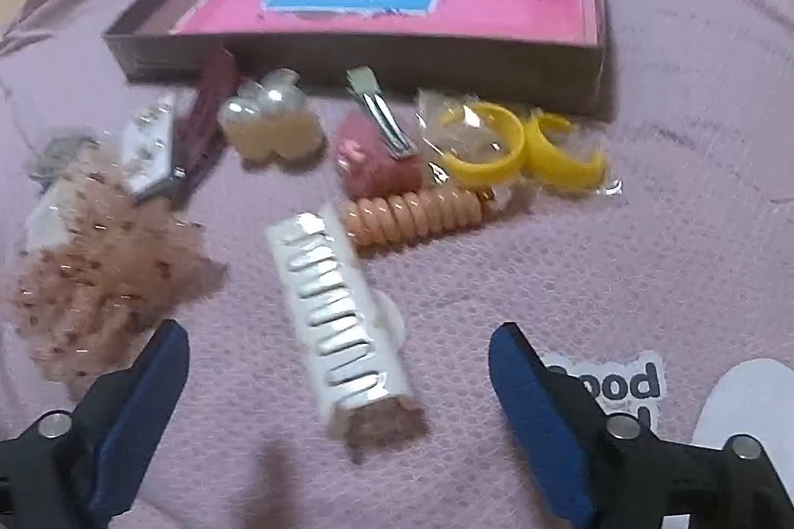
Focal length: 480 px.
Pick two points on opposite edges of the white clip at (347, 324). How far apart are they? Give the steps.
Actual size ~ 8.1 cm
Edge pixels: (313, 212), (384, 443)
Size in the image = sqrt((384 - 313)**2 + (443 - 212)**2) = 242 px
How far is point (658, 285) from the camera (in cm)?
14.5
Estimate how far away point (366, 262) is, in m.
0.18
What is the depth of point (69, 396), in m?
0.17
